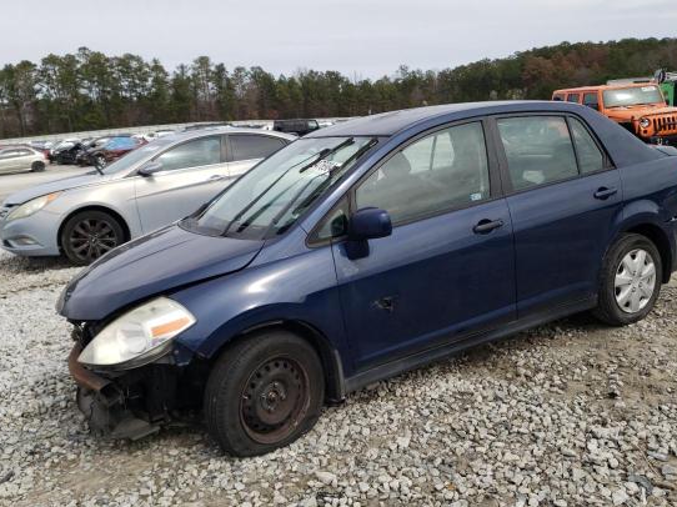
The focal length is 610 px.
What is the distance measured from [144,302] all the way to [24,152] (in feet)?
115

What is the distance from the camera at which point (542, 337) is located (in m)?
4.42

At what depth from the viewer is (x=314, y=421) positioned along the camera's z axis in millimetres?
3288

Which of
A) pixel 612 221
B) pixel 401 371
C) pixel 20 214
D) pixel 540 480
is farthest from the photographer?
pixel 20 214

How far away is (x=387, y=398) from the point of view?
3.69m

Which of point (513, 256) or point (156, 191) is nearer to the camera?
point (513, 256)

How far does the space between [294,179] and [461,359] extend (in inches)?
66.0

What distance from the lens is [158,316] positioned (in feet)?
9.68

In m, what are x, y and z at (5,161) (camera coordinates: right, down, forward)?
(-17.72, -4.88, 32.97)

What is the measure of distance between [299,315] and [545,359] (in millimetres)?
1917

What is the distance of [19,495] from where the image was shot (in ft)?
9.83

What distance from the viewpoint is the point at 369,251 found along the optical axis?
3.27 meters

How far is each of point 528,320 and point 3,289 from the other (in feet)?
19.5

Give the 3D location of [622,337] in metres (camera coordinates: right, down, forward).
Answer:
(2.02, 0.60, 4.30)

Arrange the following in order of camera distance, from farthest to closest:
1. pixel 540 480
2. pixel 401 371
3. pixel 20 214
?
pixel 20 214 → pixel 401 371 → pixel 540 480

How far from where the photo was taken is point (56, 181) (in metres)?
8.18

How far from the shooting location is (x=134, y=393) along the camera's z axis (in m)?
3.07

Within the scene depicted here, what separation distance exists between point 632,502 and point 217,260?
87.8 inches

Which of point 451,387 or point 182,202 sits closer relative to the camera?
point 451,387

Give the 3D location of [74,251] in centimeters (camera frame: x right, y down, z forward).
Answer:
(-325, -2, 758)

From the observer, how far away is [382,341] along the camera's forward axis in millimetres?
3350

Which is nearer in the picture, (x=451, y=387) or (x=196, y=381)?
(x=196, y=381)

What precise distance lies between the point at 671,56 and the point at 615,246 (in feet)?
296
